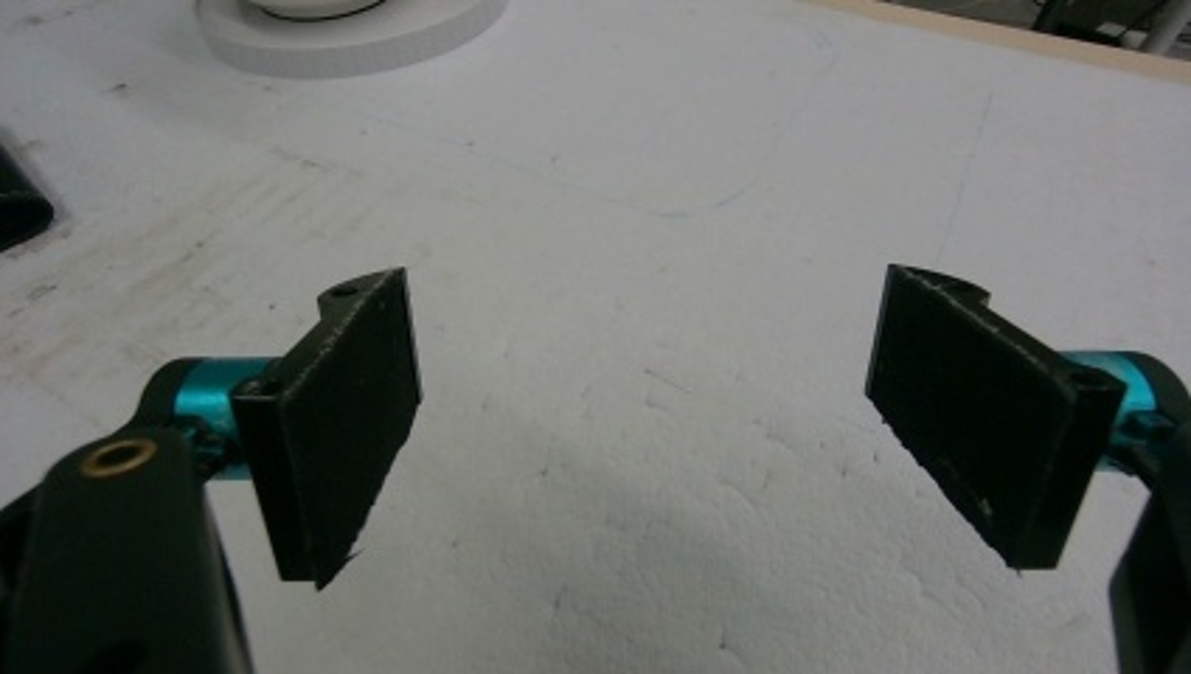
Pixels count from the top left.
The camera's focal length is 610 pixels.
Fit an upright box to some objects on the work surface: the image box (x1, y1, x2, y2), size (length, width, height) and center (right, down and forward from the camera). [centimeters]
black object: [868, 267, 1124, 567], [5.3, 1.1, 7.6], [6.3, 2.2, 11.6] cm

